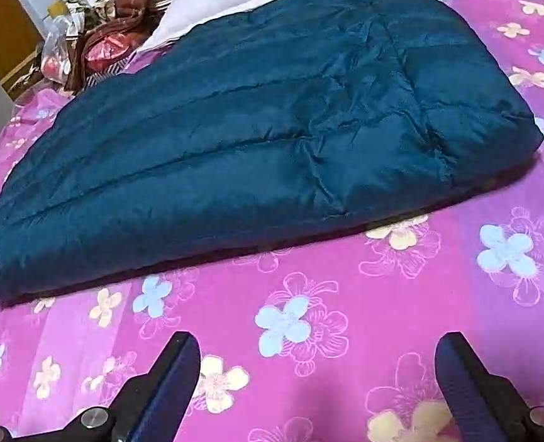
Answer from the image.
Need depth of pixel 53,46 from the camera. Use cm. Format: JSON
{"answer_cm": 93.5}
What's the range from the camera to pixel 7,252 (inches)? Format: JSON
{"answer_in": 12.4}
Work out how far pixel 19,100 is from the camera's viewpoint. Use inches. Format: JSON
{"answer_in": 38.8}
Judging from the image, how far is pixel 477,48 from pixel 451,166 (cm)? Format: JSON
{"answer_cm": 8.1}
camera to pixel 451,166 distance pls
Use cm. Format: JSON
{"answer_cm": 21.1}
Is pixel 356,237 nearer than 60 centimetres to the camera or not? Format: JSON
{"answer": true}
